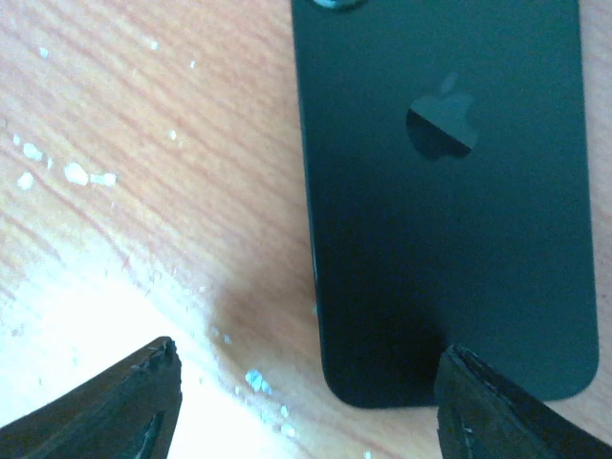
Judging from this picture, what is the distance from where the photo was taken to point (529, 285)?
9.7cm

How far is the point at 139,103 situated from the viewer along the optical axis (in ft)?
0.355

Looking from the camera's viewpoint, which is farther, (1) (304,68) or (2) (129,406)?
(1) (304,68)

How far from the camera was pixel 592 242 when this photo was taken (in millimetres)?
97

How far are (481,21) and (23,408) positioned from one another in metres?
0.175

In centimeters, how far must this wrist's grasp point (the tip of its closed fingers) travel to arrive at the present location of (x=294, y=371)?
1.6

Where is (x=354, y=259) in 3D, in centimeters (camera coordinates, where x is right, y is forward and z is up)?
(1.3, 10.1, -0.9)

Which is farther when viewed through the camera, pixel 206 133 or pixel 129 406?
pixel 206 133

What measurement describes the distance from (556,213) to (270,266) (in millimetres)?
78

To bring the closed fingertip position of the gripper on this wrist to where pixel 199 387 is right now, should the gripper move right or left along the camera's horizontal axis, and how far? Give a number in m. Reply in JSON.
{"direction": "left", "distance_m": 0.033}

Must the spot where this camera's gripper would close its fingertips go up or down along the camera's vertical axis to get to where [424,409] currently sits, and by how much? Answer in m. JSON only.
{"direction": "down", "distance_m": 0.019}

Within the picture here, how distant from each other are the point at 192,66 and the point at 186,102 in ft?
0.034

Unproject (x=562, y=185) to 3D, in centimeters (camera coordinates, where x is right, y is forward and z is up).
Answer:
(6.7, 9.6, 1.1)

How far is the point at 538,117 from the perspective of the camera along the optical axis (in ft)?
0.315

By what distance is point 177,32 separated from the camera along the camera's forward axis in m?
0.106

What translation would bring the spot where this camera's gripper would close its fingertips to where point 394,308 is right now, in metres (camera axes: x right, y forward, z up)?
(0.022, 0.005, 0.011)

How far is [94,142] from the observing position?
11.0 cm

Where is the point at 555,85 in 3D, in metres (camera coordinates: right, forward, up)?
(0.065, 0.096, 0.037)

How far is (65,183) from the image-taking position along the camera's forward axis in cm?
11.1

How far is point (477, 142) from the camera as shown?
0.318ft

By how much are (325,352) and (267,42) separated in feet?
0.289

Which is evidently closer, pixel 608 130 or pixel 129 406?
pixel 129 406

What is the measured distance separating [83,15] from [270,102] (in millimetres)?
61

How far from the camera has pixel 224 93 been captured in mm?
106

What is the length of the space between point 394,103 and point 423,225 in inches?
1.29
